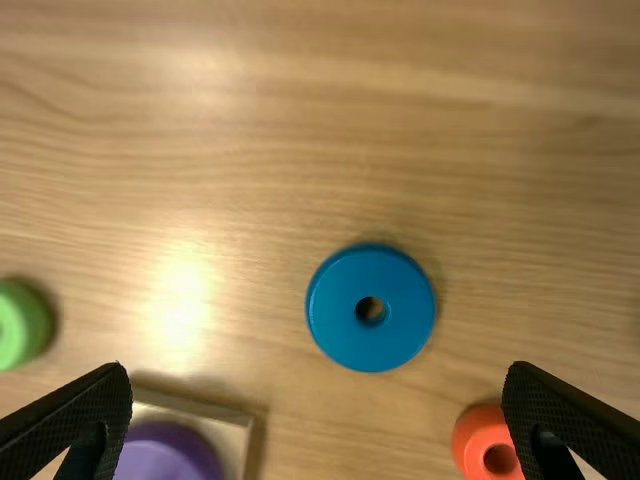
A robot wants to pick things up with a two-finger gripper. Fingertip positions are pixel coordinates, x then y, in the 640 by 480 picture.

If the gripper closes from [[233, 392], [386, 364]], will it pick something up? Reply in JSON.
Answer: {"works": false, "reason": "finger_hits_object"}

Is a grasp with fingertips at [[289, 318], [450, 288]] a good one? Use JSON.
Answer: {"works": true}

